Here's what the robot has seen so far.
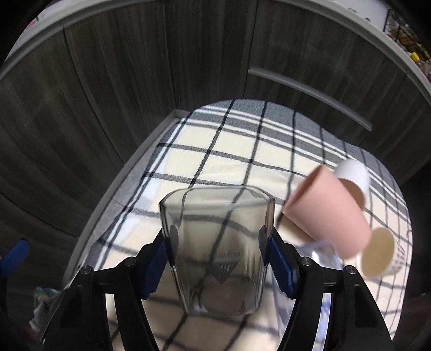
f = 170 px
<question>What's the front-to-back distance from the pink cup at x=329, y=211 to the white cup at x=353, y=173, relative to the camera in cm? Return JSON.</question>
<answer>{"estimate_cm": 2.5}</answer>
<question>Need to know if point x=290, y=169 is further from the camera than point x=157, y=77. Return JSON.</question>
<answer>{"estimate": false}</answer>
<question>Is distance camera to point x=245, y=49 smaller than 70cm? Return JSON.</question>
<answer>{"estimate": true}</answer>
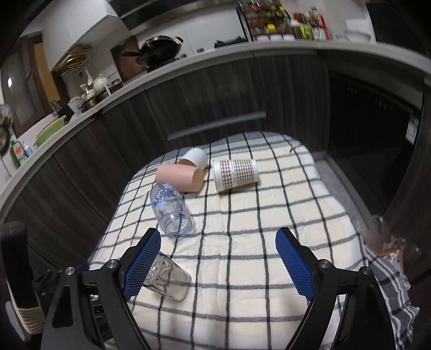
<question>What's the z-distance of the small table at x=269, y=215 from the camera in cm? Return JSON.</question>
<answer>{"estimate_cm": 29.4}</answer>
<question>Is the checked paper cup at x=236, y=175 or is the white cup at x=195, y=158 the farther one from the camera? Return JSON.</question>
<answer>{"estimate": "white cup"}</answer>
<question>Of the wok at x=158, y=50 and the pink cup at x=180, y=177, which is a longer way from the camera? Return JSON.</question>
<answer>{"estimate": "wok"}</answer>
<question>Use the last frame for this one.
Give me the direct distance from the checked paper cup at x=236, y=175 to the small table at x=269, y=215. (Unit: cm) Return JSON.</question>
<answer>{"estimate_cm": 10.6}</answer>
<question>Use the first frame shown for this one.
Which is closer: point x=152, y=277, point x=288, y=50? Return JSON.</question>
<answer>{"estimate": "point x=152, y=277"}</answer>
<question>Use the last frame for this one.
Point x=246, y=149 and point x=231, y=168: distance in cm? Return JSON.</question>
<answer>{"estimate_cm": 16.8}</answer>
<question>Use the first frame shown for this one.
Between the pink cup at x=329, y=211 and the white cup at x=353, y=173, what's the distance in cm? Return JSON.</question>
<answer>{"estimate_cm": 7.8}</answer>
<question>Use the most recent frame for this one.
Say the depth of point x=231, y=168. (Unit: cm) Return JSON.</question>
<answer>{"estimate_cm": 33.7}</answer>
